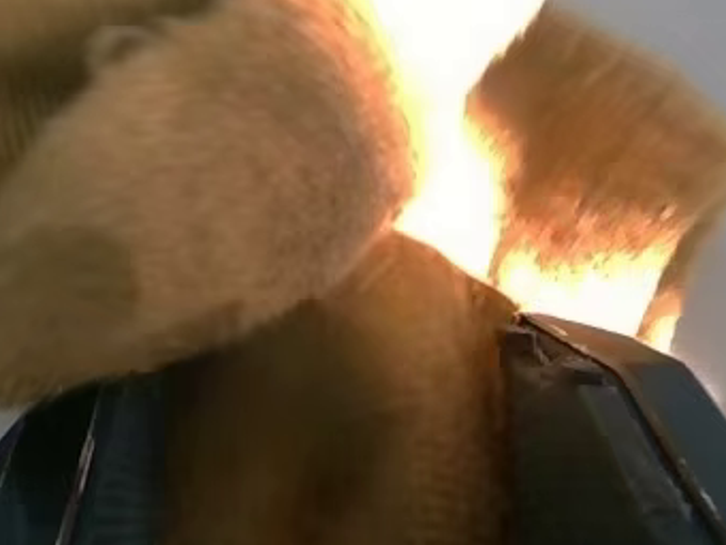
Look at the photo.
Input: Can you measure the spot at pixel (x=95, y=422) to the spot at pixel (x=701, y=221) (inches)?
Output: 3.4
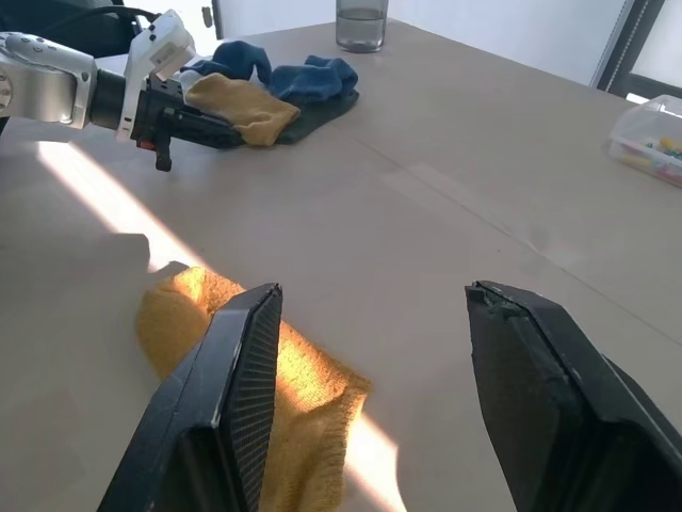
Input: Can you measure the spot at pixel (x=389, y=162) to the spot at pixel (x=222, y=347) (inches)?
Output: 14.6
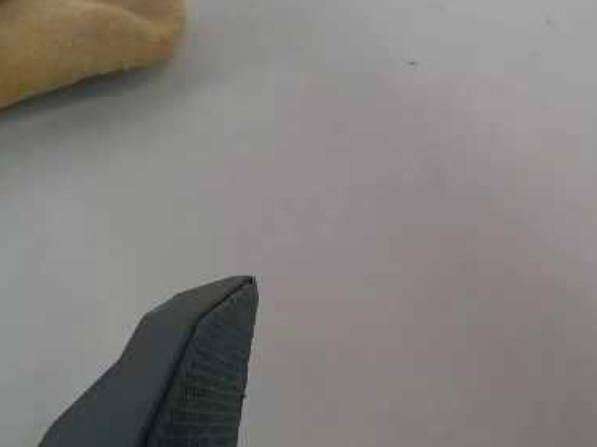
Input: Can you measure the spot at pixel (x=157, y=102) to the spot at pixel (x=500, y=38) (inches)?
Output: 5.6
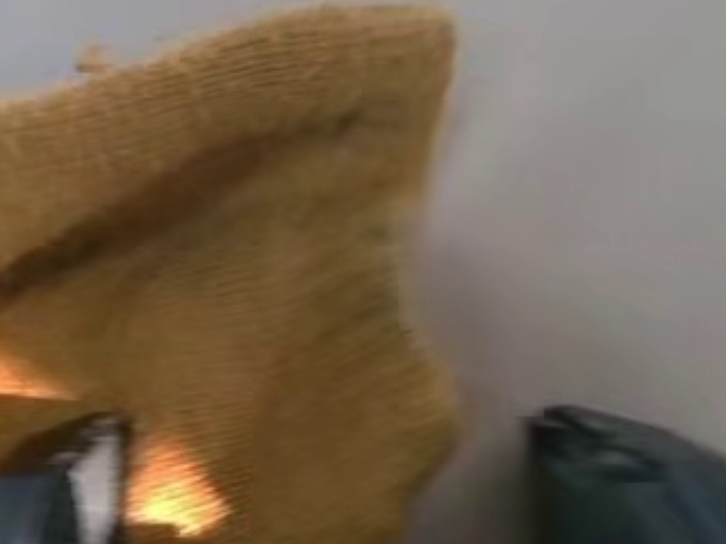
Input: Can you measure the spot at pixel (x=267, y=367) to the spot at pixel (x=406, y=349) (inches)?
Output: 0.6
